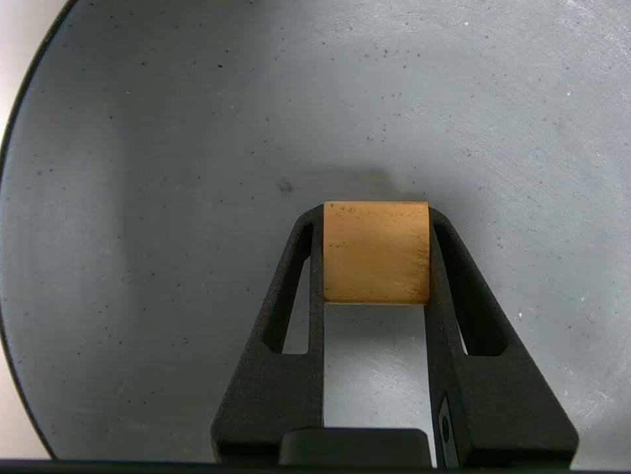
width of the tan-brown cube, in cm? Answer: It's about 3.0 centimetres across.
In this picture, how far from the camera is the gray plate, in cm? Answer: Estimated at 13.2 centimetres.
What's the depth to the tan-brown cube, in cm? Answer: I'd estimate 11.9 centimetres.
